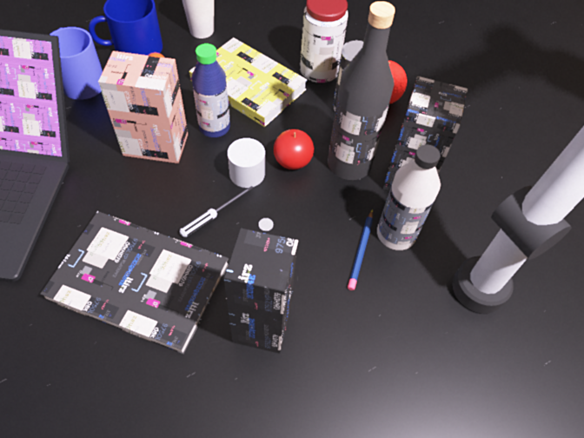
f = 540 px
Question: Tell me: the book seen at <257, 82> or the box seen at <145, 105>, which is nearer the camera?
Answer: box

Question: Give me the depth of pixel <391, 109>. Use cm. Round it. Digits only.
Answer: 99

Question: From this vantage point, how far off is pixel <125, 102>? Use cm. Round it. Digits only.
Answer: 80

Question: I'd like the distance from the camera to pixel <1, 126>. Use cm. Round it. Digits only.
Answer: 86

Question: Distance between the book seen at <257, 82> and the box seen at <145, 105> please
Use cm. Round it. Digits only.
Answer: 26

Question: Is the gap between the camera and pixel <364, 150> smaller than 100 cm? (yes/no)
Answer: yes

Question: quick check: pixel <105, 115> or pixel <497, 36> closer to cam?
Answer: pixel <105, 115>

